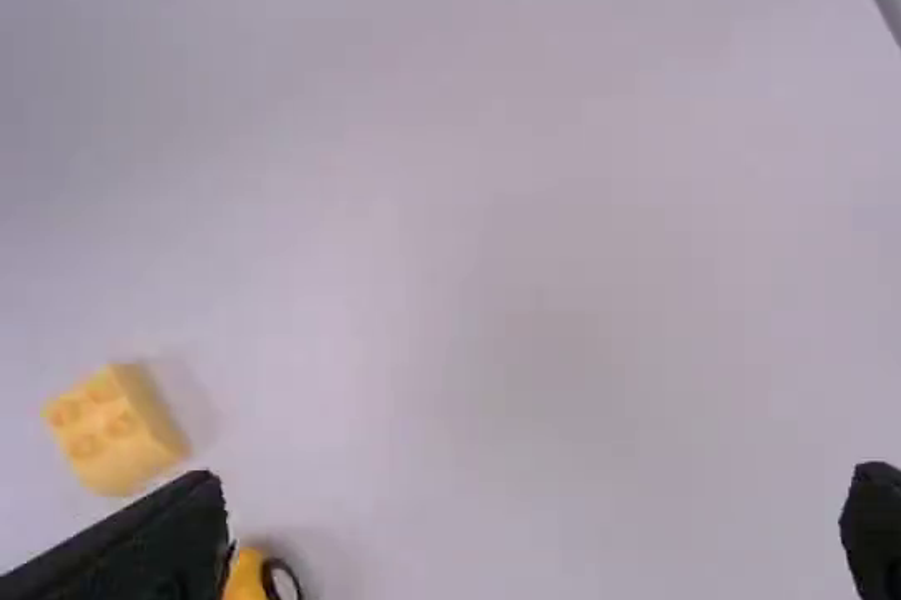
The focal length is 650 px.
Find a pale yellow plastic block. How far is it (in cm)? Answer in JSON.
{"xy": [112, 427], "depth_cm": 25.5}
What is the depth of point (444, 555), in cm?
28.5
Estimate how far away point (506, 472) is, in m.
0.290
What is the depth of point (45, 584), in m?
0.063
